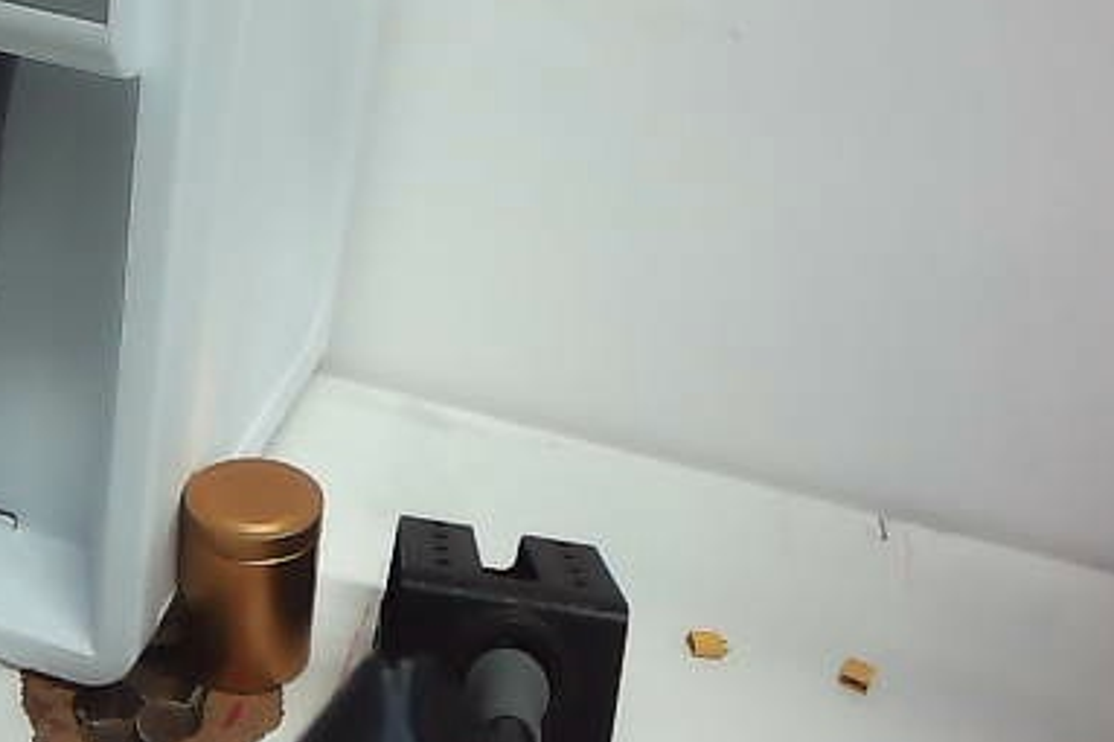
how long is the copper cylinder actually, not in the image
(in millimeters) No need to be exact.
approx. 76 mm

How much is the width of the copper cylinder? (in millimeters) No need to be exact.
approx. 43 mm

